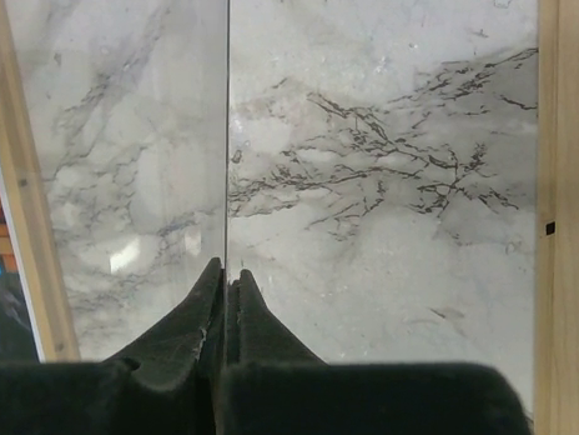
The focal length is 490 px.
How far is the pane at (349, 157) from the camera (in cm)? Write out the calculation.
Real size ≈ 13.6 cm
Endpoints: (230, 156), (534, 159)
Apparent size = √((534 − 230)² + (159 − 156)²) = 304 px
Depth = focal length × real size ÷ apparent size = 490 × 13.6 ÷ 304 = 21.9 cm
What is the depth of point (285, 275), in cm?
25.5
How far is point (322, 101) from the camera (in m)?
0.22
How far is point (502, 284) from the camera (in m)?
0.20
